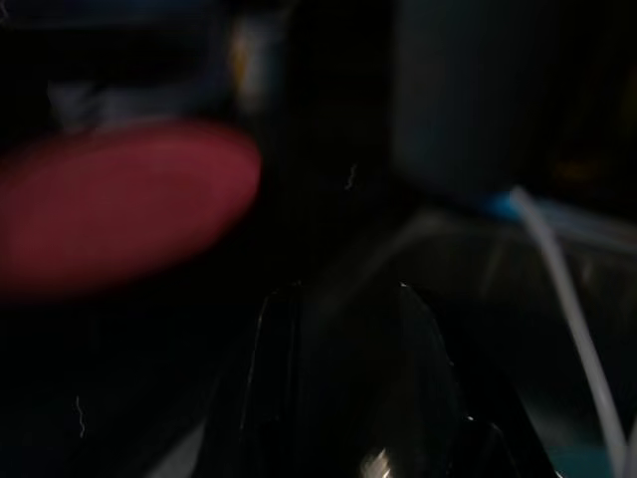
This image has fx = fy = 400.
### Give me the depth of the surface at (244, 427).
6.6 centimeters or so.

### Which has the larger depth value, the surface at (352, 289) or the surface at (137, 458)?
The surface at (352, 289).

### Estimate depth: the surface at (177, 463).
About 17.8 centimeters.

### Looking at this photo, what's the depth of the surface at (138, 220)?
The depth is 29.0 centimeters.

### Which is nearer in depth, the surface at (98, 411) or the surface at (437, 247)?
The surface at (98, 411) is the nearer one.

